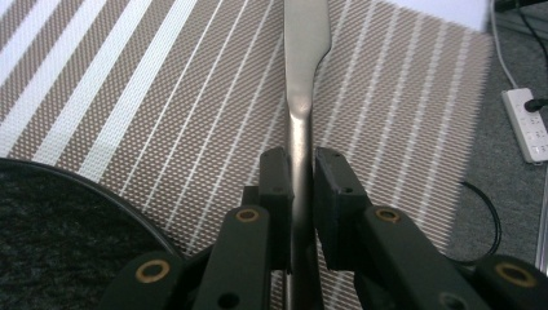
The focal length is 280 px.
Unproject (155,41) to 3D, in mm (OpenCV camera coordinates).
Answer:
(-60, -58, 143)

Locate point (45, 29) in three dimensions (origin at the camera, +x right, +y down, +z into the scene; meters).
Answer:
(-0.117, -0.065, 0.144)

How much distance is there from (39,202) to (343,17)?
0.522 feet

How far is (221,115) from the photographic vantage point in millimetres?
133

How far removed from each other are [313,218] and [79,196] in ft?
0.28

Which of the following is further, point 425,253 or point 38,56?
point 38,56

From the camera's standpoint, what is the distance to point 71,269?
10.2cm

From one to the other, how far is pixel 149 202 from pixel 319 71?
10.1 cm

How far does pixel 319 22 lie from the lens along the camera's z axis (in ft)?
0.39

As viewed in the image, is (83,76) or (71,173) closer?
(71,173)

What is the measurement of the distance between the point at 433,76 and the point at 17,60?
0.21 meters

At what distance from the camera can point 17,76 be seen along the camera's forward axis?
13.7cm

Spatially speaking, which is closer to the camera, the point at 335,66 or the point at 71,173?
the point at 71,173

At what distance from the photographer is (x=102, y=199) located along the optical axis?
0.10m

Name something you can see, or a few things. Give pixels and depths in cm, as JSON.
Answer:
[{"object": "metal utensil", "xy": [304, 78], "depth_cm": 11.0}]

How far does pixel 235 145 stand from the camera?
0.13 metres

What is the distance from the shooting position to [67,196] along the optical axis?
10.3 cm

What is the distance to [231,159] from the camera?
0.421ft
